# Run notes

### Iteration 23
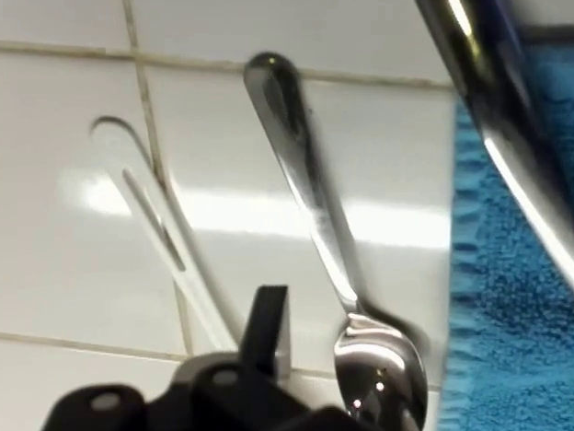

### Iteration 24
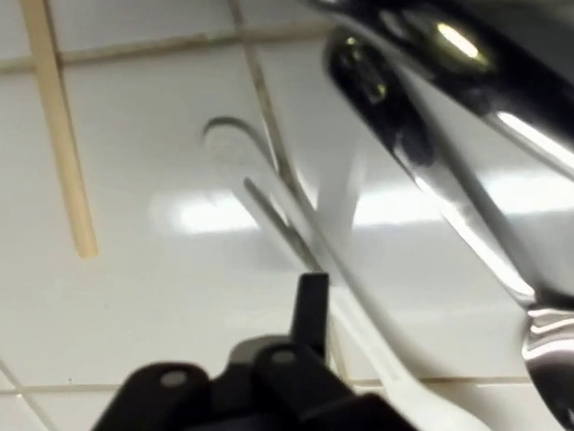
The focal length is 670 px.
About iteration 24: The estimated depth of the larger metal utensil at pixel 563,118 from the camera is 12.3 centimeters.
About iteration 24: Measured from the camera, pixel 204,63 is 13.7 centimeters away.
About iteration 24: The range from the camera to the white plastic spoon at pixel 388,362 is 18.9 centimeters.
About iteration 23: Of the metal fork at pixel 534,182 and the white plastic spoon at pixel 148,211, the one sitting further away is the white plastic spoon.
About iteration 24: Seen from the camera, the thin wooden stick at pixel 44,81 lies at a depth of 14.8 centimeters.
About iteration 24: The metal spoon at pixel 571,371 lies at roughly 16.7 centimeters from the camera.
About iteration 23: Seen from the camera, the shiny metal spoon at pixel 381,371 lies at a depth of 21.3 centimeters.
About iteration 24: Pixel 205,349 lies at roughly 20.0 centimeters from the camera.
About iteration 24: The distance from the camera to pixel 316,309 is 14.1 centimeters.
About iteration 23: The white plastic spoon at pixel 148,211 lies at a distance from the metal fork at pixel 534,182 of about 10.7 centimeters.
